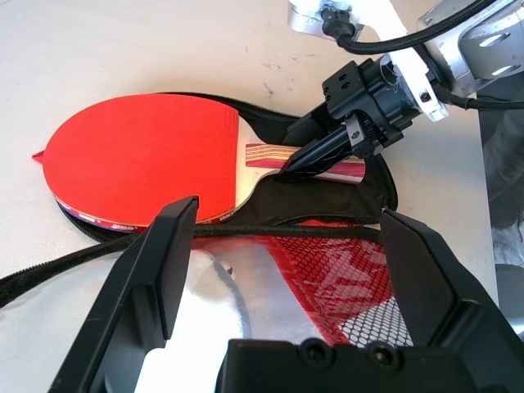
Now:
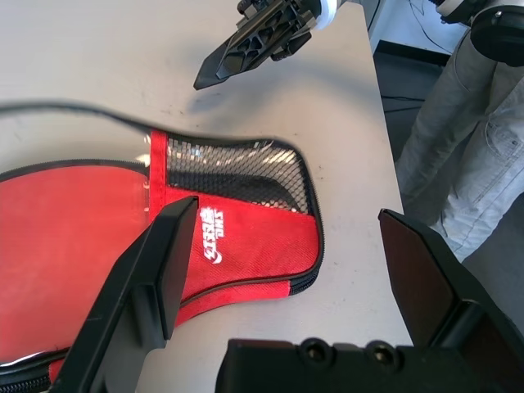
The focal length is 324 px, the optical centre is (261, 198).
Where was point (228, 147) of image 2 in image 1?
hidden
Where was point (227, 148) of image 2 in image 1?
hidden
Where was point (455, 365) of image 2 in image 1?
on the gripper
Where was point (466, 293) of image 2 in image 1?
on the gripper
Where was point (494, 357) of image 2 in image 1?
on the gripper
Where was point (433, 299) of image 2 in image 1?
on the gripper
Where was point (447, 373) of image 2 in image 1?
on the gripper
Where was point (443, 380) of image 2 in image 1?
on the gripper
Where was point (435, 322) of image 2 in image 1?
on the gripper
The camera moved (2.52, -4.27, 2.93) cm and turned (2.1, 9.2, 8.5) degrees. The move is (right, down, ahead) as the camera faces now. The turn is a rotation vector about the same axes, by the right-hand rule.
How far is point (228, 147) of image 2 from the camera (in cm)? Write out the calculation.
Same point in image 1: hidden, so can't triangulate
Depth by eye ≈ 28.5 cm
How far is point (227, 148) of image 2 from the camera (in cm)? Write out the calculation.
Same point in image 1: hidden, so can't triangulate
Depth by eye ≈ 28.5 cm
